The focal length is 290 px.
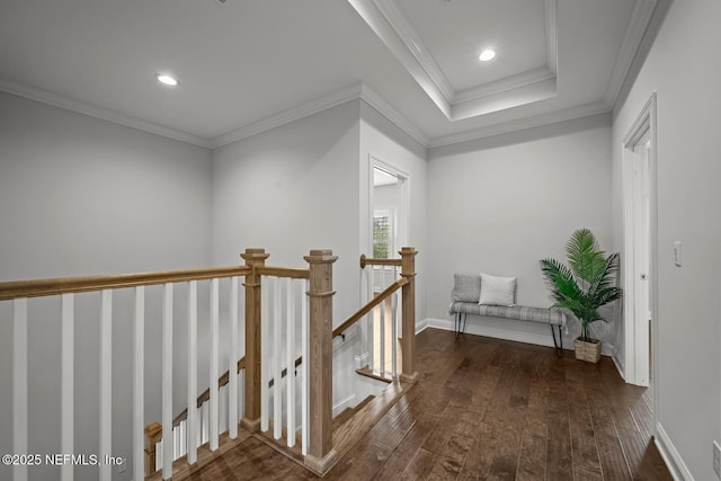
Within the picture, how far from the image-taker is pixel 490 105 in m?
3.46

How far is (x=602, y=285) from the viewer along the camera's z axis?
2965 millimetres

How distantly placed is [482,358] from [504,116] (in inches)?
111

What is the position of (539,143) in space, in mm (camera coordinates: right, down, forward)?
(2191, -1189, 3584)

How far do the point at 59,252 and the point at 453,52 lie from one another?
182 inches

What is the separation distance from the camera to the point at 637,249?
2512 mm

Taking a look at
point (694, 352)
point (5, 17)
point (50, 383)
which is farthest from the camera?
point (50, 383)

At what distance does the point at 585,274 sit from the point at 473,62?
2.47 m

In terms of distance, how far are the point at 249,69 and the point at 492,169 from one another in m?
3.08

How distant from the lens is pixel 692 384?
4.48 ft

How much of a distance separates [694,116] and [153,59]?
12.3 ft

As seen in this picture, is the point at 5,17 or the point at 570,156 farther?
the point at 570,156

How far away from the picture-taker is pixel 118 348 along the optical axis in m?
3.42

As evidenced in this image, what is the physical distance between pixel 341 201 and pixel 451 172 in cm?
192

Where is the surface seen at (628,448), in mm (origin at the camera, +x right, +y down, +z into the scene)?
(1584, 1234, 1729)

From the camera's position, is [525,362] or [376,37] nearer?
[376,37]

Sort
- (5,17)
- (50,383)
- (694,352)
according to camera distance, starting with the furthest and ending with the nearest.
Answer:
(50,383), (5,17), (694,352)

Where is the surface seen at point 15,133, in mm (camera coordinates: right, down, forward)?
(-3436, -1065, 2906)

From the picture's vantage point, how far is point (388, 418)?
204 cm

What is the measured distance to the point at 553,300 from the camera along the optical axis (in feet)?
11.3

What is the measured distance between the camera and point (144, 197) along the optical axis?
12.7 ft

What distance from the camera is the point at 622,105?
269 cm

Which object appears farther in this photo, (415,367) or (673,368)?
(415,367)
